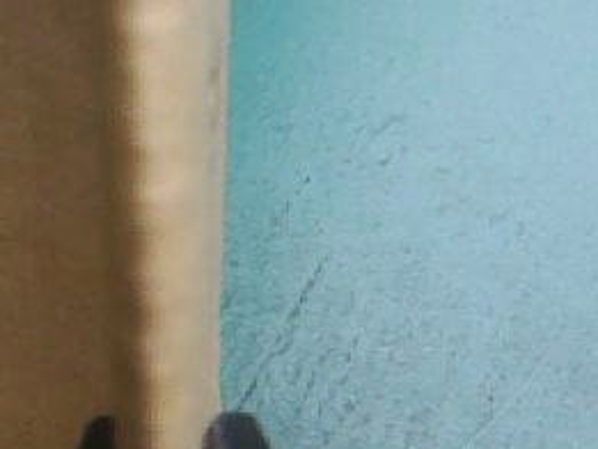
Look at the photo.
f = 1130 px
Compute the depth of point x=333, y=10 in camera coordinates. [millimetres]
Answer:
It's 509 mm away.
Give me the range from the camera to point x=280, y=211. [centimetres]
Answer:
Looks like 46.8 cm.
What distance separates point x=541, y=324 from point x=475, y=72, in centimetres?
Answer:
11.4 cm or so.
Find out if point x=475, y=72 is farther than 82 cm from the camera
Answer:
no
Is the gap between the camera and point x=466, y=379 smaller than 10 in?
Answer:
no
